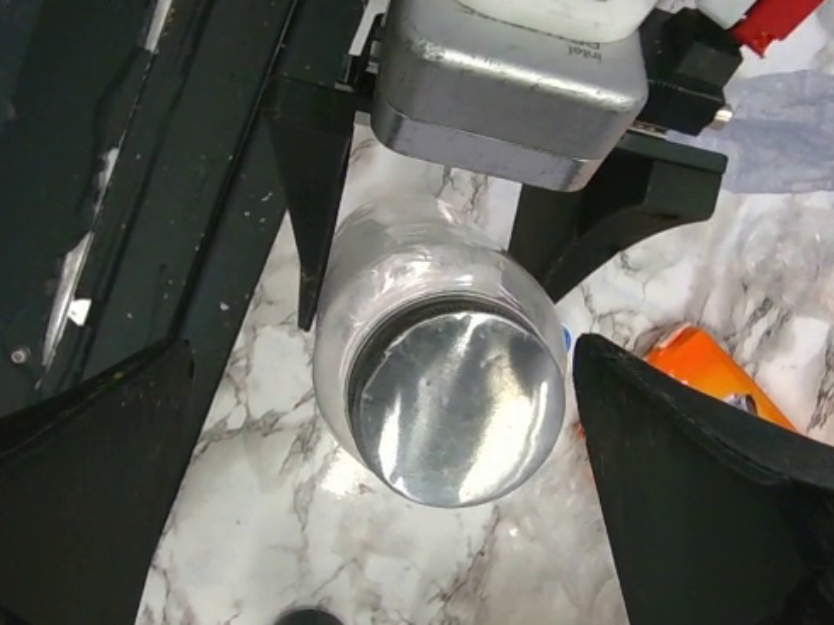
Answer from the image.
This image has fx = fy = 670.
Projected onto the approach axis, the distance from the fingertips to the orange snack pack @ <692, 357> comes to 0.136 m.
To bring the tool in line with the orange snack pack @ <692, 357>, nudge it right.
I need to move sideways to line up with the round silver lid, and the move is 0.018 m to the right.
